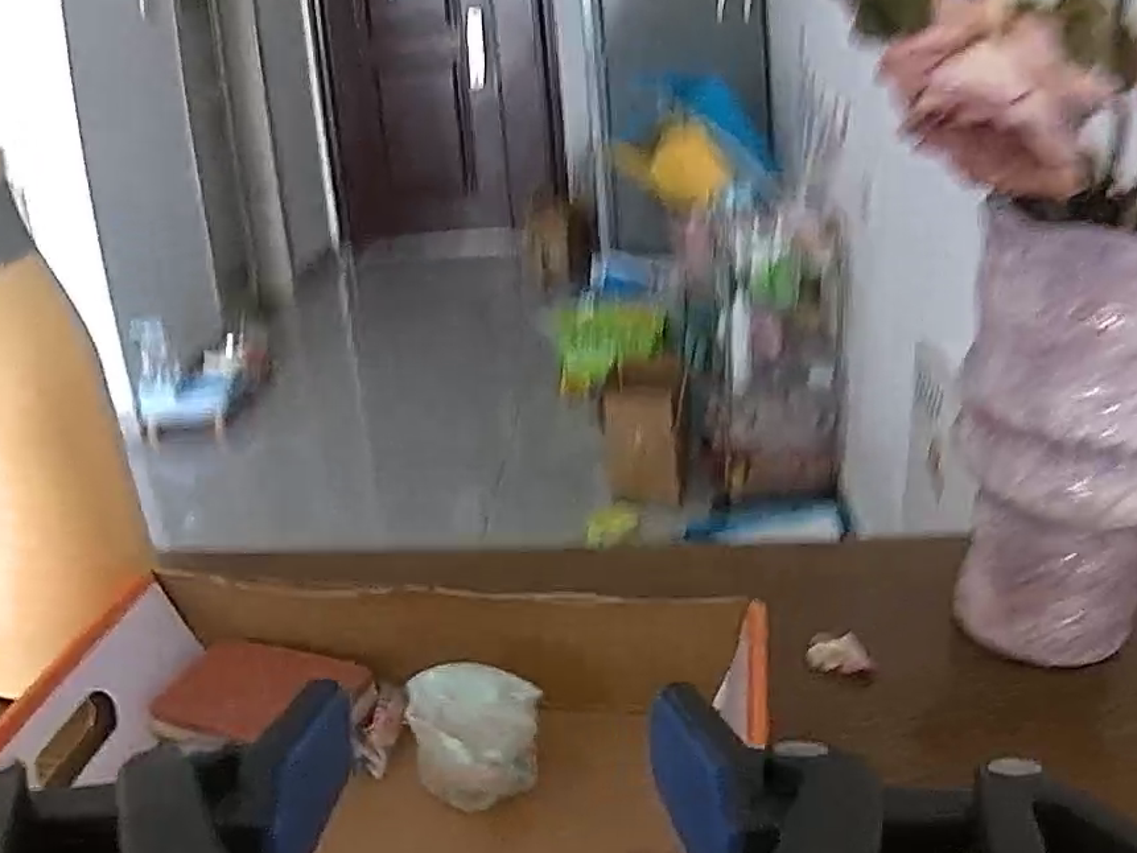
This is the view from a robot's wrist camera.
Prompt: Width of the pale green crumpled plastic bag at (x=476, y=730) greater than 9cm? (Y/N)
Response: N

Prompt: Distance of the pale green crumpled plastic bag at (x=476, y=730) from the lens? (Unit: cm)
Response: 42.4

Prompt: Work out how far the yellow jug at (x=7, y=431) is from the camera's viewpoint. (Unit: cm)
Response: 47.0

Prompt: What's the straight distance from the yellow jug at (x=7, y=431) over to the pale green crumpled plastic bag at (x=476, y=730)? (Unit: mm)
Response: 286

